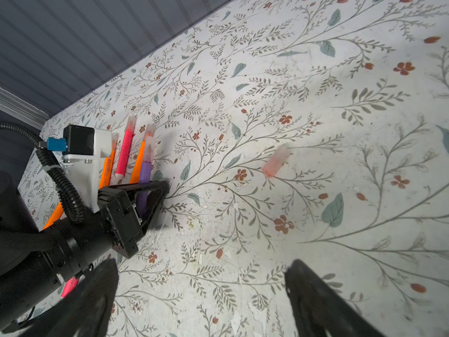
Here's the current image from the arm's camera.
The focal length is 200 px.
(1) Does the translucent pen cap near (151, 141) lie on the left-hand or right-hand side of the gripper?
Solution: left
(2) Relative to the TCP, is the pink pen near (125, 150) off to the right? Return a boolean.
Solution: false
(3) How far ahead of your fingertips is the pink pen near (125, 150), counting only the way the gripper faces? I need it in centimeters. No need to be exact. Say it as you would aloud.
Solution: thirty centimetres
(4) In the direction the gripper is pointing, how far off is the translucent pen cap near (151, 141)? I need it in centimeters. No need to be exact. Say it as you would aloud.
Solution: twenty-eight centimetres
